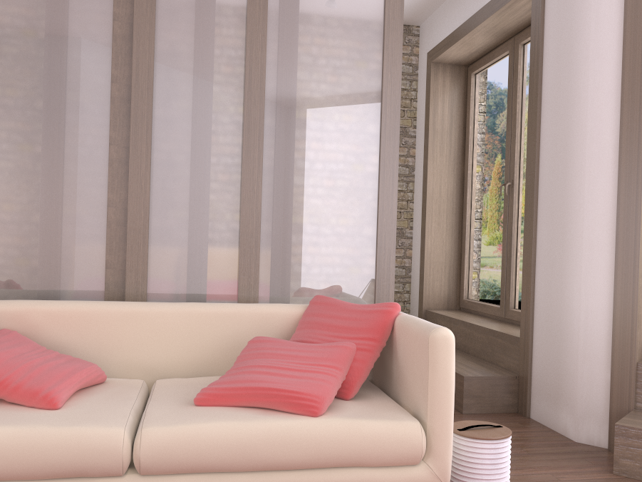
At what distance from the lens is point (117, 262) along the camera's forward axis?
309 centimetres

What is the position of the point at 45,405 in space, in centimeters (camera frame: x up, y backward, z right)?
(-56, -217, -94)

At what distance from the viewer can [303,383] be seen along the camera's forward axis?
7.37 feet

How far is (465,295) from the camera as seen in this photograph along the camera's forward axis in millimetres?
5751

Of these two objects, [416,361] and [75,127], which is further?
[75,127]

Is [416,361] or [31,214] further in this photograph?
[31,214]

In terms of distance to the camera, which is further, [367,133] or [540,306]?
[540,306]

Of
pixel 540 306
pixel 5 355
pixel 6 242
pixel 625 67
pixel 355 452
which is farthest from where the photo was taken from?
pixel 540 306

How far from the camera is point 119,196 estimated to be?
3093 millimetres

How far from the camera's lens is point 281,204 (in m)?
3.16

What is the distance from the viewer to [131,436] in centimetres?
206

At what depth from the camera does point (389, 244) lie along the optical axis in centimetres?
325

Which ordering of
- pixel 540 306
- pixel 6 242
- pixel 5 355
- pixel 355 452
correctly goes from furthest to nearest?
pixel 540 306 > pixel 6 242 > pixel 5 355 > pixel 355 452

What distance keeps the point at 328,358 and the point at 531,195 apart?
2.14 meters

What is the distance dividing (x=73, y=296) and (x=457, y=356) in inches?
111

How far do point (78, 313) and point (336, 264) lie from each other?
4.05ft

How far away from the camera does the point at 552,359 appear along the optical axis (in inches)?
146

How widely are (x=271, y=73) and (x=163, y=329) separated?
135 centimetres

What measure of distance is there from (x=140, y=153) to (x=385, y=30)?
138 cm

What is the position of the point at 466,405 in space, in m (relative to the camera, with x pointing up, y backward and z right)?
(-1.04, -3.97, 0.92)

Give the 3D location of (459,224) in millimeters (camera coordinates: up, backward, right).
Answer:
(156, -5880, 1297)

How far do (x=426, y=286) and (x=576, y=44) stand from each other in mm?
2745

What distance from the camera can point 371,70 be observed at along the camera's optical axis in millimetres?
3250
